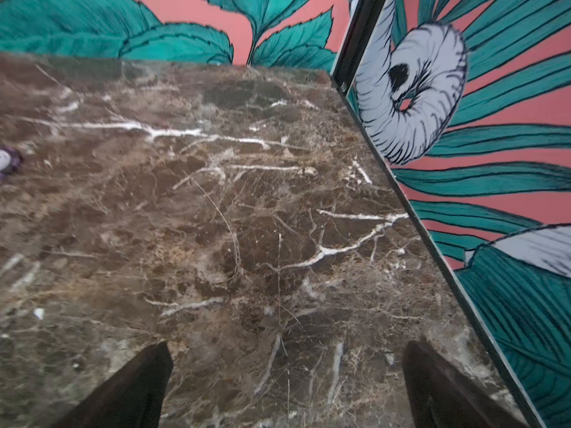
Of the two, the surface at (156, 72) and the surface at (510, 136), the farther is the surface at (156, 72).
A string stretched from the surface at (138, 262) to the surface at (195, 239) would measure 2.0 in.
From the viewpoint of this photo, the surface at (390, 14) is 15.0 in away.
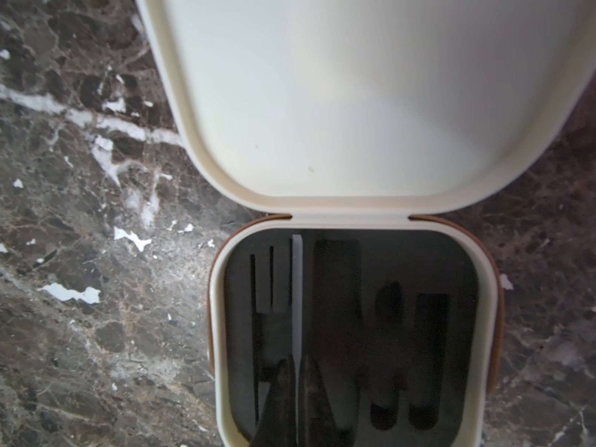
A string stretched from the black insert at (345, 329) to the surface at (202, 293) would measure 2.7 in.
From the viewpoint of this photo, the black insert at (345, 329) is 4.1 in away.
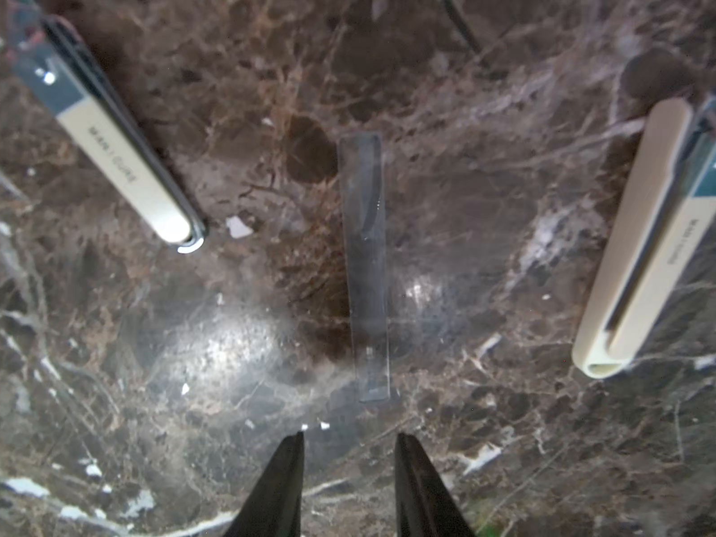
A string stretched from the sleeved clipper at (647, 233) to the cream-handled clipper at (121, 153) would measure 5.8 in.
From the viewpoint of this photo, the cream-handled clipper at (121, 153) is 2.9 in away.
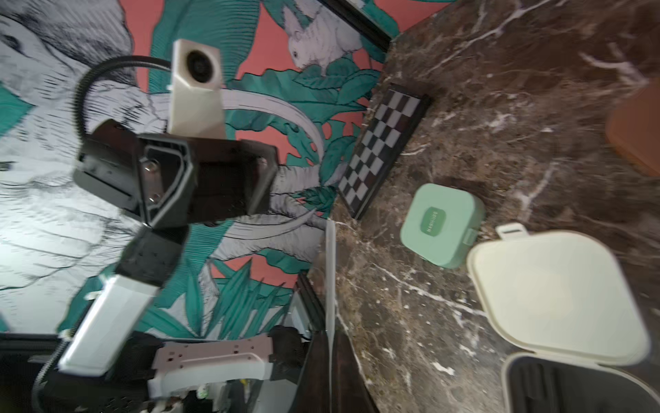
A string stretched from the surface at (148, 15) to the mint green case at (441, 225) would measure 27.8 in.
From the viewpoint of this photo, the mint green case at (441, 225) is 13.4 in away.
